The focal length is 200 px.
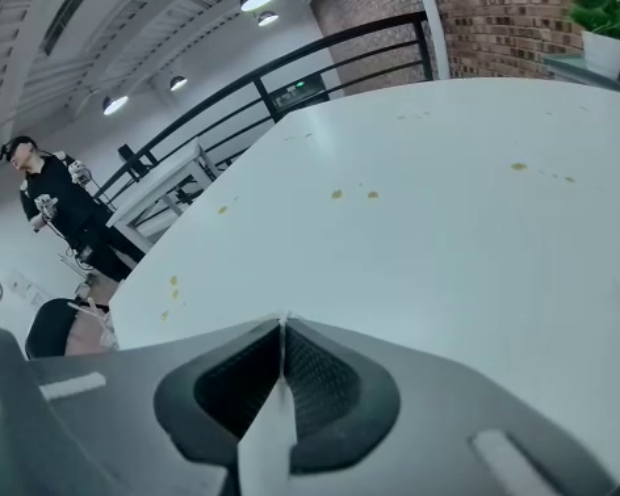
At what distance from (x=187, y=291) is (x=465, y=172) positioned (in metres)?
0.27

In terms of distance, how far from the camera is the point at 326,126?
0.30 meters

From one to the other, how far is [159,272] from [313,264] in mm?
209

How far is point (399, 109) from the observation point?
0.819 feet

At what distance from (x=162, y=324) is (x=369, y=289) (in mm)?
185

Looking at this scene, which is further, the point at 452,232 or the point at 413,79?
the point at 413,79

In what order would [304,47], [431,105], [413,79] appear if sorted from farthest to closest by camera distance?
1. [413,79]
2. [304,47]
3. [431,105]

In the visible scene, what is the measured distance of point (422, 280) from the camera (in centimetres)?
10.8

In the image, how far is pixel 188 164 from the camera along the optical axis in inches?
30.16

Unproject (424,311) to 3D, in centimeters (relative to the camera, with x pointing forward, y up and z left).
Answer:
(9.8, -3.4, -6.0)

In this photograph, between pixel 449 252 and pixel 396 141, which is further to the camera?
pixel 396 141

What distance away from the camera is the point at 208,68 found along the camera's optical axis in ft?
12.70

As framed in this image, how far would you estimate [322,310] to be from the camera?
11.9 centimetres

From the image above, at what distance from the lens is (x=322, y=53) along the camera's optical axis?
13.634ft

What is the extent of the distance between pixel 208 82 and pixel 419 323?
7070 mm

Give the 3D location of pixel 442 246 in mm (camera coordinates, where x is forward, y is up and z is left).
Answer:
(114, 0, -82)

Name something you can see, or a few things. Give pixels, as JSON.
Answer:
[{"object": "thin white tissue", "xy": [264, 446]}]

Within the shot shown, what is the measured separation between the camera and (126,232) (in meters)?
0.78
